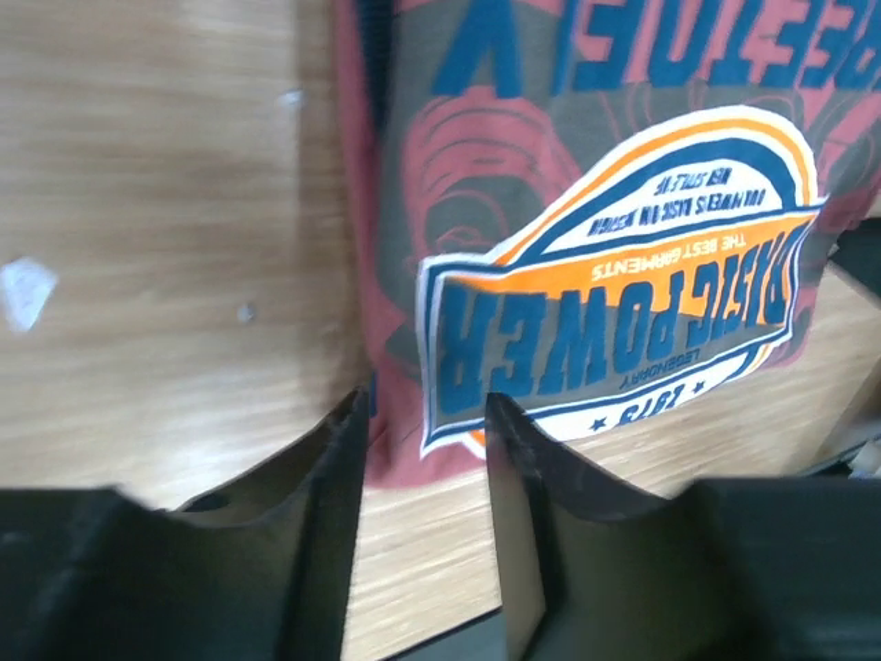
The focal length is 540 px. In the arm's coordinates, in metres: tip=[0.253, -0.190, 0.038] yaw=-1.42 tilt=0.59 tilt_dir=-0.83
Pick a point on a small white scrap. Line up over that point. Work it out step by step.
Small white scrap: at (29, 282)
Spot straight below the gripper: (429, 399)
Error right in the picture ≈ -0.080 m
Error up in the picture ≈ 0.044 m
Picture right, in the arm's axes = (cos(yaw), sin(yaw)) = (cos(-1.42), sin(-1.42)) = (0.150, -0.989)
Picture up, in the arm's axes = (-sin(yaw), cos(yaw)) = (0.989, 0.150)
Move = error right * picture right + error up * picture up = -0.080 * (0.150, -0.989) + 0.044 * (0.989, 0.150) = (0.032, 0.086) m
Goal = tip + move = (0.253, -0.190) + (0.032, 0.086) = (0.285, -0.104) m
Distance to move = sqrt(0.032^2 + 0.086^2) = 0.092 m
Lined up before moving (within 0.02 m)? 0.092 >= 0.02, so no
